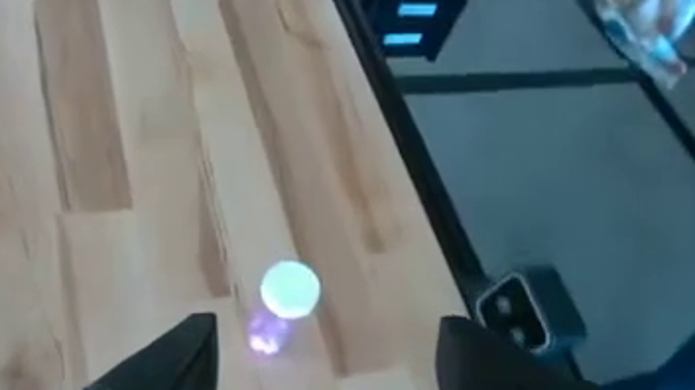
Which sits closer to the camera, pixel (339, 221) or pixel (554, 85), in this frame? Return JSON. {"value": "pixel (339, 221)"}
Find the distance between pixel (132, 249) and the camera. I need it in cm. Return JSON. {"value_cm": 34.3}
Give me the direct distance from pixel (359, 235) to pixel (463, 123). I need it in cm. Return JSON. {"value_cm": 135.1}
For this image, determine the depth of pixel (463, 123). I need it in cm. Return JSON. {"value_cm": 169.8}
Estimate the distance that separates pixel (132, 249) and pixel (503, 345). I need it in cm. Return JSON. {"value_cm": 28.6}
